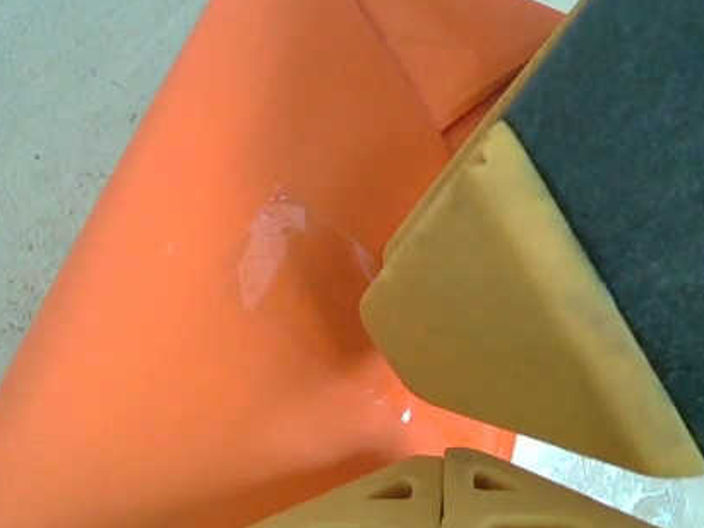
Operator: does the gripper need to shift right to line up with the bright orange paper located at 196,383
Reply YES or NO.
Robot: NO
